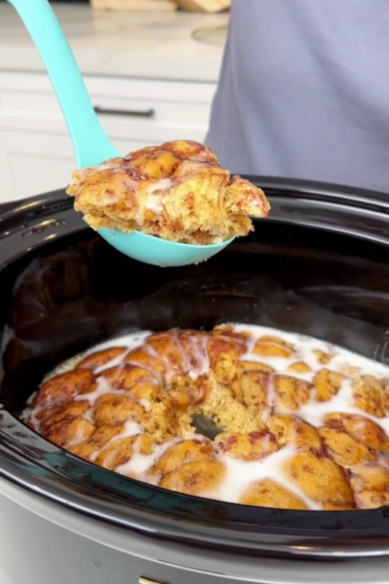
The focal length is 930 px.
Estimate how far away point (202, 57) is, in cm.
198.8
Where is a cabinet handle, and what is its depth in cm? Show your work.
Position in the image: (125, 112)
Edges: (93, 108), (154, 113)
Span in pixels = sqrt((154 - 93)^2 + (113 - 108)^2) = 61 px
True span ≈ 14.0 cm
Distance from the camera = focal length * true span / span in pixels = 930 * 14.0 / 61 = 213.4 cm
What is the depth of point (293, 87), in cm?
139.7
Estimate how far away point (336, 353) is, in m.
1.313
